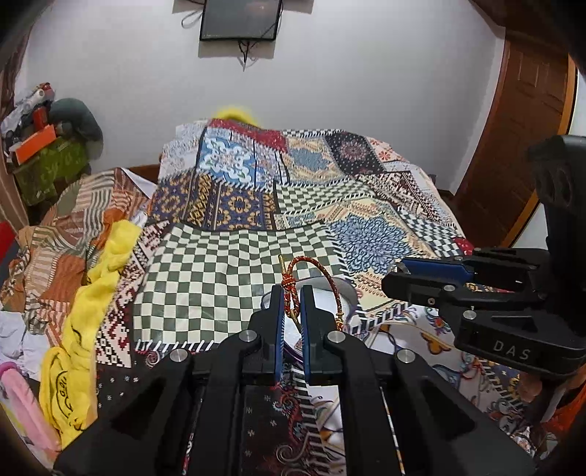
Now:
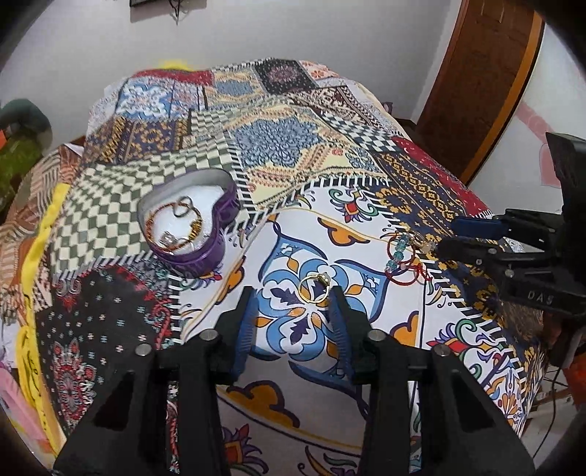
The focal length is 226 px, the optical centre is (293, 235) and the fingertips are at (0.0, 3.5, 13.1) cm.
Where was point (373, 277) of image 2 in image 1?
[453, 376]
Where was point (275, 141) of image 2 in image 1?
[371, 245]
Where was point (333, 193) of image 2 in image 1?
[427, 309]
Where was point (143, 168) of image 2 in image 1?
[242, 246]
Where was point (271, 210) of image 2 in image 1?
[380, 320]
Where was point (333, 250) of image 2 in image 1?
[431, 357]
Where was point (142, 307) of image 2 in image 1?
[268, 395]
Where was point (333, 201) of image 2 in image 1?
[428, 317]
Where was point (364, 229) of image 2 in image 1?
[447, 340]
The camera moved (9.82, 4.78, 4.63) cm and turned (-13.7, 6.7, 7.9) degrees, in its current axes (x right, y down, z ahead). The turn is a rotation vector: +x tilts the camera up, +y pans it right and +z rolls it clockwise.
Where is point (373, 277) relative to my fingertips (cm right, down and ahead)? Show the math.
Same point in image 1: (453, 376)
Lens distortion: too large to triangulate
Depth ≈ 14.5 cm
Right of the camera ≈ 5.5 cm
Down from the camera ≈ 2.8 cm
Offset = (right, down, depth) - fingertips = (5.5, 2.8, 14.5) - (0.0, 3.5, 13.1) = (5.5, -0.7, 1.4) cm
Between the fingers? no
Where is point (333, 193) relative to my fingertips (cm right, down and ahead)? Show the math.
Same point in image 1: (427, 309)
Lens distortion: too large to triangulate
Depth ≈ 20.1 cm
Right of the camera ≈ 3.6 cm
Down from the camera ≈ -3.9 cm
Offset = (right, down, depth) - fingertips = (3.6, -3.9, 20.1) - (0.0, 3.5, 13.1) = (3.6, -7.4, 7.0) cm
Between the fingers? no
